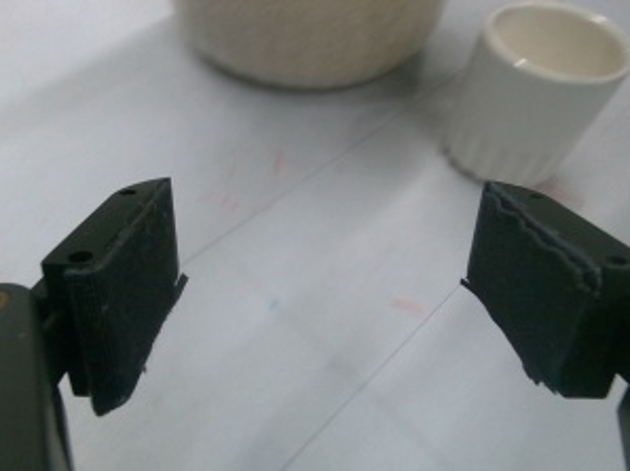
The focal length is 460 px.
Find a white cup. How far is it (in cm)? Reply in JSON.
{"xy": [542, 117], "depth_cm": 19.6}
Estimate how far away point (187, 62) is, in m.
0.29
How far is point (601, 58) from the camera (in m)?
0.21
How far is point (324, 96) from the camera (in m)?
0.28
